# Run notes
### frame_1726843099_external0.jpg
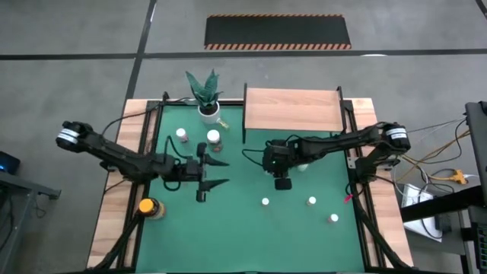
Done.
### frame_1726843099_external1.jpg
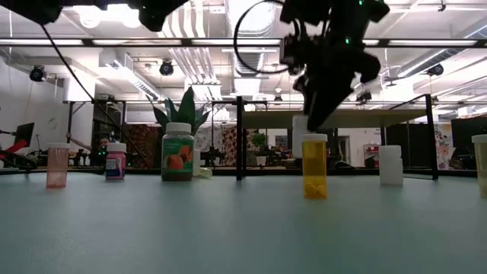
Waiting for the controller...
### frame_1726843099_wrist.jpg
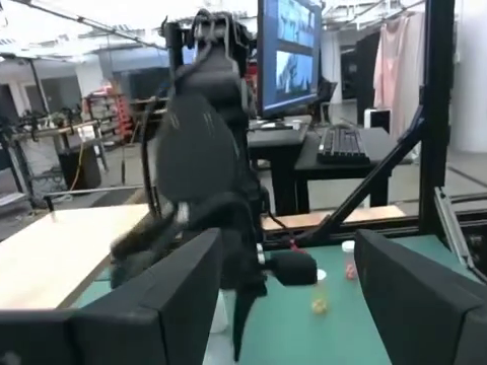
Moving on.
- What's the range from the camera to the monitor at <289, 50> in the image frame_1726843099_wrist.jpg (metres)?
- 1.06 m.
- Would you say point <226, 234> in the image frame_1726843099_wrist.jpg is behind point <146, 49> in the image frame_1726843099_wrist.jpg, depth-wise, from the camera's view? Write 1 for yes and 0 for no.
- 0
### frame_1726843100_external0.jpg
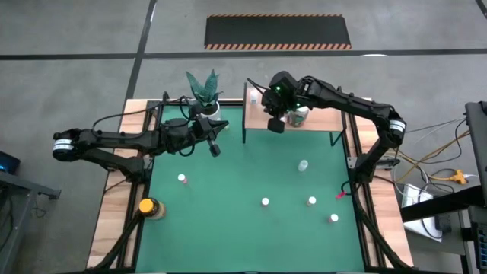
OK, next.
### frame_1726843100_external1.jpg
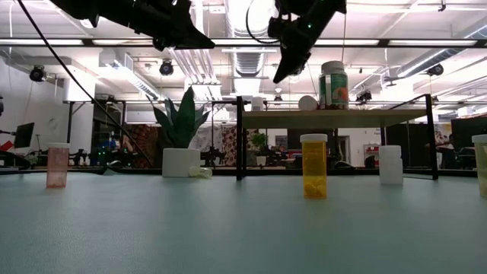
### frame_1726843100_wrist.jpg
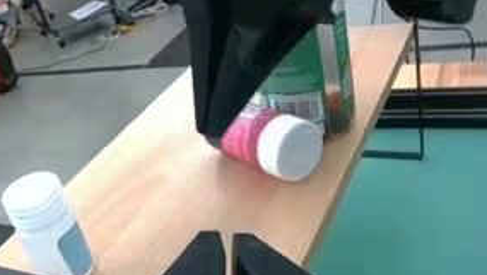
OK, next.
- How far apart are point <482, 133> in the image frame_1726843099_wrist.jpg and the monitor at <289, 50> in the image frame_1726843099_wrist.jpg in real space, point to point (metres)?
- 3.69 m.
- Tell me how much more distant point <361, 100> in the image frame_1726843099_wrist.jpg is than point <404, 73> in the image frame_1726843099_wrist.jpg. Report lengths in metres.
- 1.02 m.
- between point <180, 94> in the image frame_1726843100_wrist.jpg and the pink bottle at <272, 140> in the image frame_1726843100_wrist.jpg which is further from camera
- Point <180, 94> in the image frame_1726843100_wrist.jpg.
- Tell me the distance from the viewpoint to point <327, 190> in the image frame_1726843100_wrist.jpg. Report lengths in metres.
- 0.33 m.
